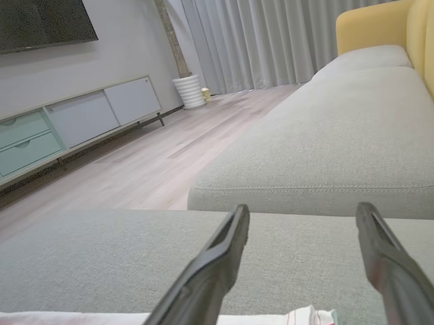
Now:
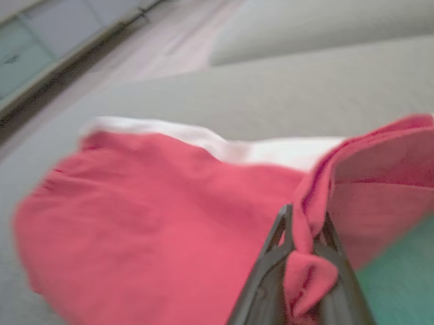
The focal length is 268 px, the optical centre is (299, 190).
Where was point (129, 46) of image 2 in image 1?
[139, 144]
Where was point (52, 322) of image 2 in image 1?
out of view
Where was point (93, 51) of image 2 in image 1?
[106, 143]
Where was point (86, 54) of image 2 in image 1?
[97, 145]
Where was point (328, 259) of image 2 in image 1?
moved
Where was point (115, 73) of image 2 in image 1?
[117, 168]
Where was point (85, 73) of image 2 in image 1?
[90, 163]
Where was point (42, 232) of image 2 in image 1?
out of view
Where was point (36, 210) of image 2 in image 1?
out of view
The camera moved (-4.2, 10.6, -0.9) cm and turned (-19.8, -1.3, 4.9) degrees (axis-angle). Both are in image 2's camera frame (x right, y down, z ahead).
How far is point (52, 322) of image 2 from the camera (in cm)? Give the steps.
Match in image 1: out of view, so can't triangulate
Depth ≈ 17.1 cm
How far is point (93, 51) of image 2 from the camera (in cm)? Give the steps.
Match in image 1: (106, 143)
Lens distortion: too large to triangulate
Depth ≈ 235.4 cm
